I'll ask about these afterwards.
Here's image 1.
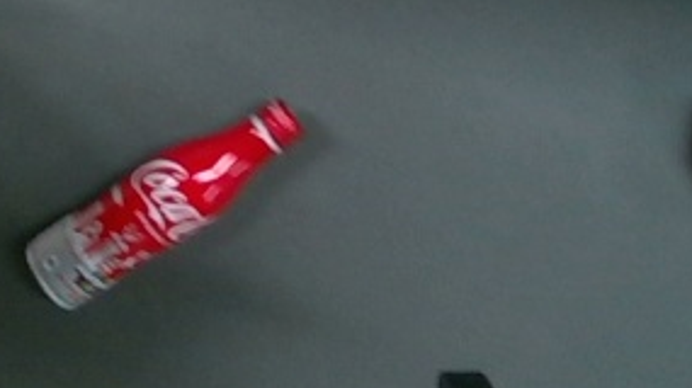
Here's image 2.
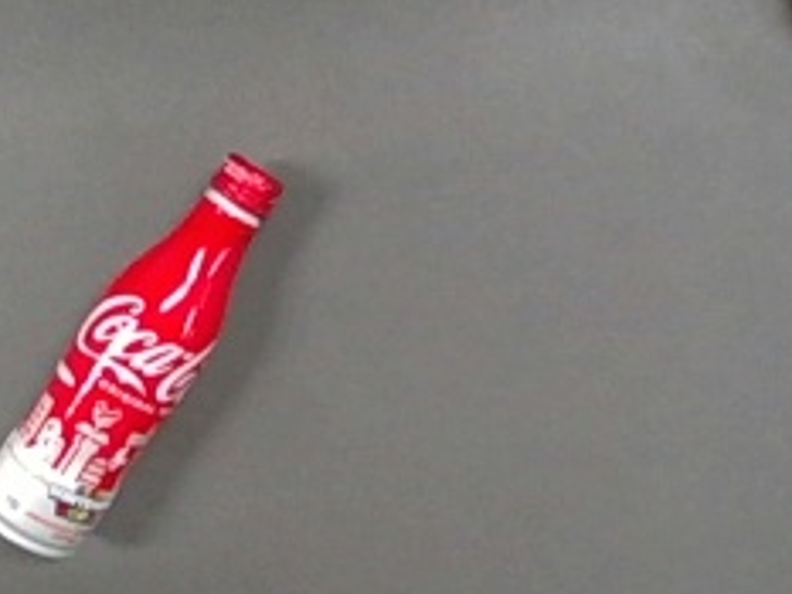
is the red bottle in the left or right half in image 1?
Left.
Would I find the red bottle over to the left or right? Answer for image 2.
Left.
